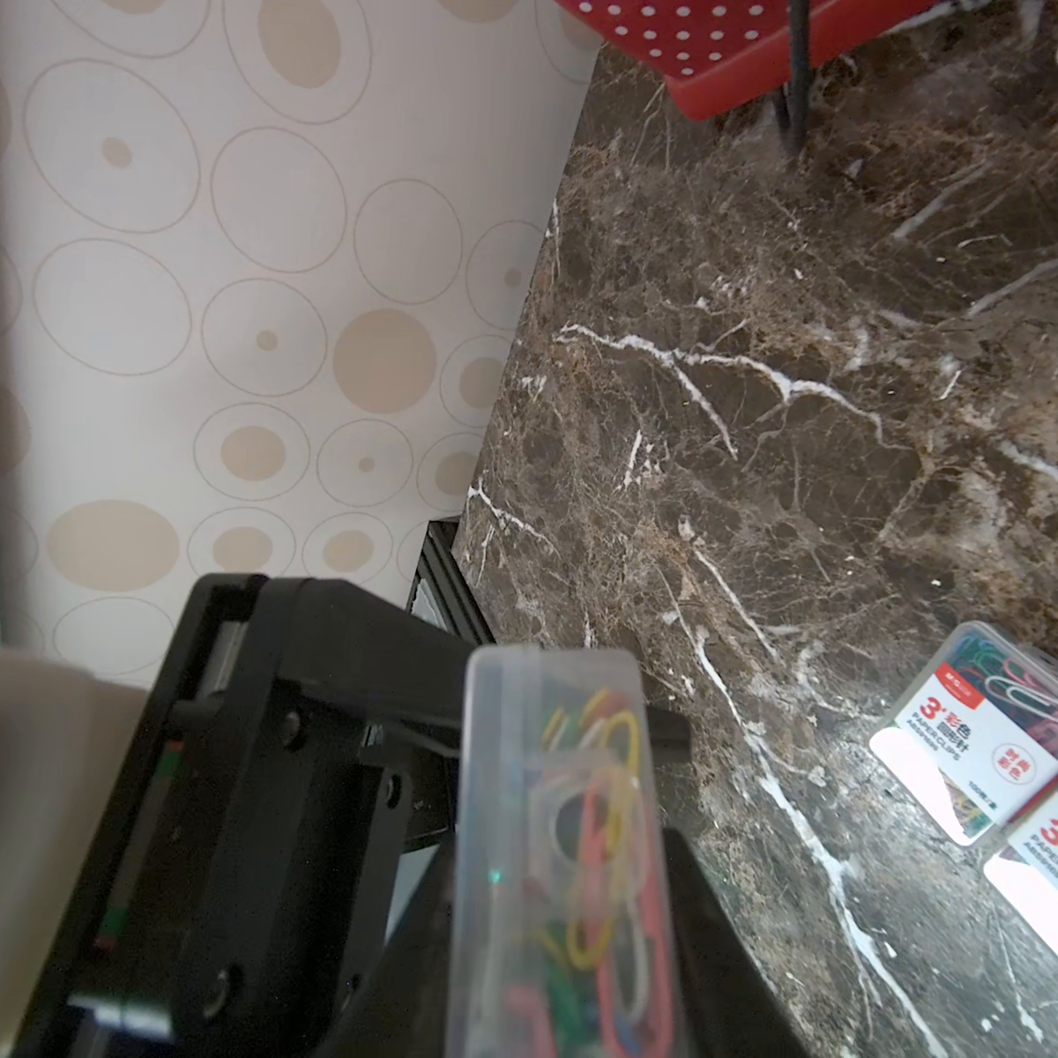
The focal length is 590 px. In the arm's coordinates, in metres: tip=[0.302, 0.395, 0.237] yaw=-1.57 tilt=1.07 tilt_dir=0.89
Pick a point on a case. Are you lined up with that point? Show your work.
Case: pixel (562, 870)
Spot straight below the gripper: (1031, 724)
Offset right in the picture ≈ 0.022 m (measured in the arm's xy plane; from this camera angle, the point appears left of the landing spot)
Offset up in the picture ≈ 0.010 m (measured in the arm's xy plane; from this camera angle, the point appears below the landing spot)
Picture right, in the arm's axes = (cos(yaw), sin(yaw)) = (cos(-1.57), sin(-1.57)) = (0.001, -1.000)
Picture up, in the arm's axes = (-sin(yaw), cos(yaw)) = (1.000, 0.001)
Move = offset right × picture right + offset up × picture up = 0.022 × (0.001, -1.000) + 0.010 × (1.000, 0.001) = (0.010, -0.022) m
Goal = tip + move = (0.302, 0.395) + (0.010, -0.022) = (0.312, 0.373) m
Distance to move = √(0.010² + (-0.022)²) = 0.024 m
Lined up (within 0.02 m)? 0.024 ≥ 0.02, so no
